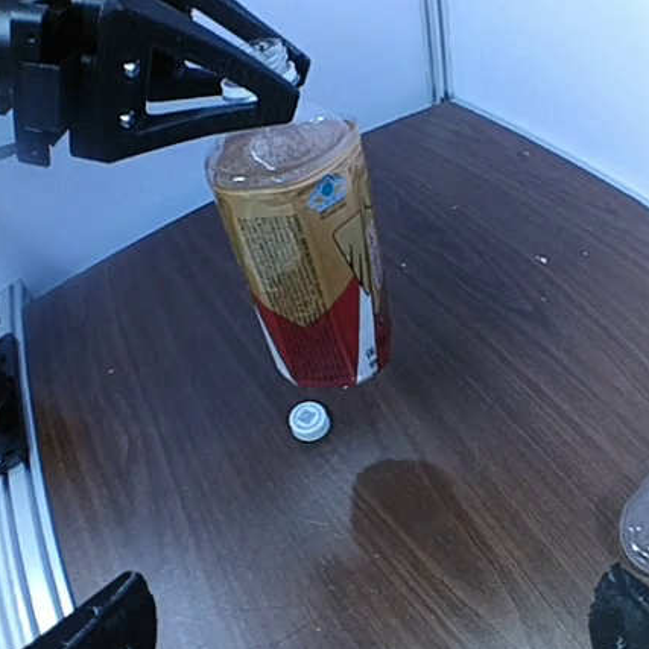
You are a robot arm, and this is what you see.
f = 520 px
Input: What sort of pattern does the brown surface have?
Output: It has a dark wood-grain pattern of fine streaks.
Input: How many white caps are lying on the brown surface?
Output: Just one
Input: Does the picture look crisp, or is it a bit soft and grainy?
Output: It looks a bit soft and grainy, like a low-resolution camera image.
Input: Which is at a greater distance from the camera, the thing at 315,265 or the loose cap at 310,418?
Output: Looks like the loose cap.
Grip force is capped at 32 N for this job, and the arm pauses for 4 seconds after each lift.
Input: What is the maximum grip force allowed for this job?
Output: The grip force is capped at 32 N.
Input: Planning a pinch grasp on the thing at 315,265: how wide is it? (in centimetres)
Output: 6.4 cm, roughly.
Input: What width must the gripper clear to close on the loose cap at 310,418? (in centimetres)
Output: About 3.0 cm across.
